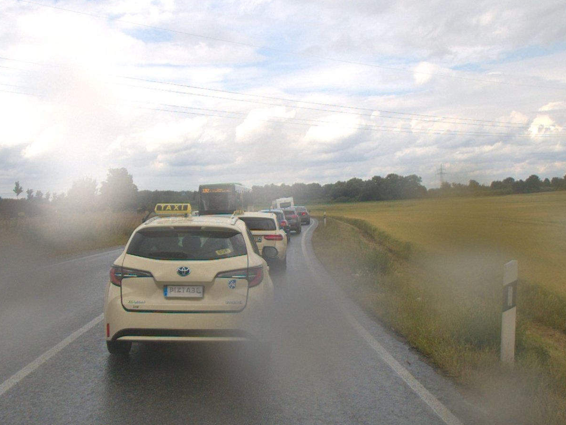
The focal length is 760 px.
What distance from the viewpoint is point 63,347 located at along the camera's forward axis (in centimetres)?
843

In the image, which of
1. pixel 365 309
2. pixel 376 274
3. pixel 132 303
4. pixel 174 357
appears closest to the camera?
pixel 132 303

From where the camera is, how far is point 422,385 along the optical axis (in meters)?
6.86

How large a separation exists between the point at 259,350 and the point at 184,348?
895 millimetres

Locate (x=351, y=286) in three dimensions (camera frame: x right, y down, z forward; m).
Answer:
(1.30, 1.34, 14.61)

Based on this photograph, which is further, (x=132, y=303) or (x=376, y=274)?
(x=376, y=274)

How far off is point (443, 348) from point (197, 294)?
2683mm

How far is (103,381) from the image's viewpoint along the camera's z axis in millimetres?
7130

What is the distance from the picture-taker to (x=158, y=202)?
27.6 ft

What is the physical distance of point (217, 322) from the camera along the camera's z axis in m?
7.06

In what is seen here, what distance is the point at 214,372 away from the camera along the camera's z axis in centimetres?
706

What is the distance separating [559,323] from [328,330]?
757 cm

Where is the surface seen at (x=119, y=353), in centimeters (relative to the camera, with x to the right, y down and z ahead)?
(-159, 131, 736)

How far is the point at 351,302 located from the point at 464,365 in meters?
5.80

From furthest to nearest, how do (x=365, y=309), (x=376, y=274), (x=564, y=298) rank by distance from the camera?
(x=376, y=274)
(x=564, y=298)
(x=365, y=309)

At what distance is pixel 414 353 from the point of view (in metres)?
8.50

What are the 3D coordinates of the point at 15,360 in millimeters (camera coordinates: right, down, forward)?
(-2708, 1428, 7590)

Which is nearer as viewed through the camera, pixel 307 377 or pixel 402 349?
pixel 307 377

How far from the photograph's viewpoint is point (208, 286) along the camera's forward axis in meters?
7.17

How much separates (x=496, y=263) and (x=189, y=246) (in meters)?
17.8

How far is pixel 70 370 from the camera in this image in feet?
23.5

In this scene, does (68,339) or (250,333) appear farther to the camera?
(68,339)

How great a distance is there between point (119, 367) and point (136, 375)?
311 mm
